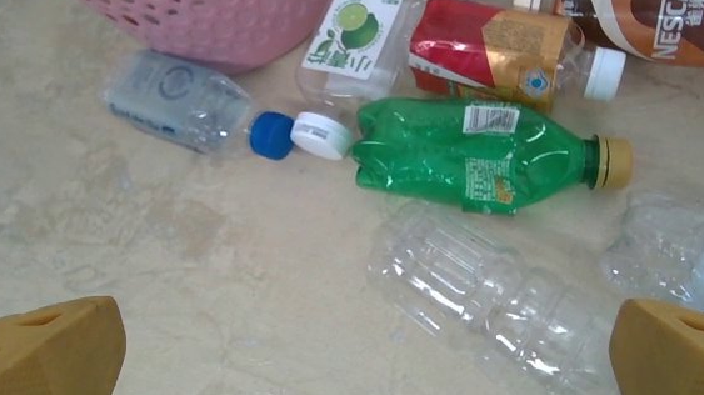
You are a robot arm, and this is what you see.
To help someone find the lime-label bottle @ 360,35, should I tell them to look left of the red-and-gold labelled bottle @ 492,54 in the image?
Yes
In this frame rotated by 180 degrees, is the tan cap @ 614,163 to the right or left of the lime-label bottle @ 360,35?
Left
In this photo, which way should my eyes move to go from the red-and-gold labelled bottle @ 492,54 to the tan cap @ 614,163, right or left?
Right
